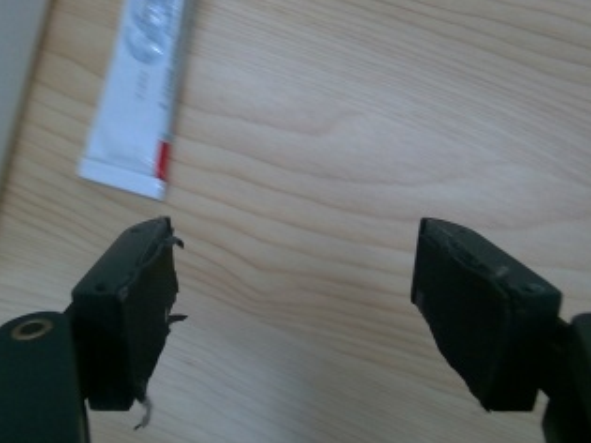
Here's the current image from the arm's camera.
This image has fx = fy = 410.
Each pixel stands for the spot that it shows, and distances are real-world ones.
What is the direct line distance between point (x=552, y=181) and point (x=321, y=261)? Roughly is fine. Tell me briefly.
Straight line: 9 centimetres.
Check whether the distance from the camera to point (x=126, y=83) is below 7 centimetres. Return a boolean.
false
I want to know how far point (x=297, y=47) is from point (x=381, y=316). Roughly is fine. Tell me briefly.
About 10 centimetres, straight-line.
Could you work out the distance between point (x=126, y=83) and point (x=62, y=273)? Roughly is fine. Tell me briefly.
I get 8 centimetres.
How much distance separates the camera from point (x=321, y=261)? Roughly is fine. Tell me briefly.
The camera is 15 centimetres from point (x=321, y=261).
